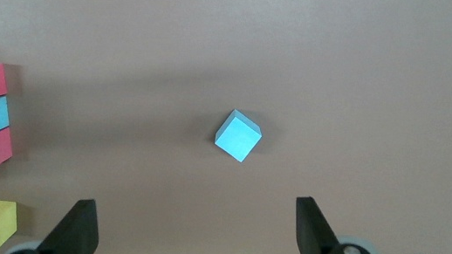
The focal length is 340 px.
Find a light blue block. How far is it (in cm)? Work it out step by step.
Location: (238, 134)
Opposite edges: (222, 124), (253, 147)
Apparent size = √((253 - 222)² + (147 - 124)²) = 39 px
Actual size ≈ 6.7 cm
Depth = focal length · actual size / apparent size = 340 · 6.7 / 39 = 58.4 cm
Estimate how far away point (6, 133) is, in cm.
64.6
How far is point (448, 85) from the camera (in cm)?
62.0
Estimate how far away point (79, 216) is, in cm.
13.4
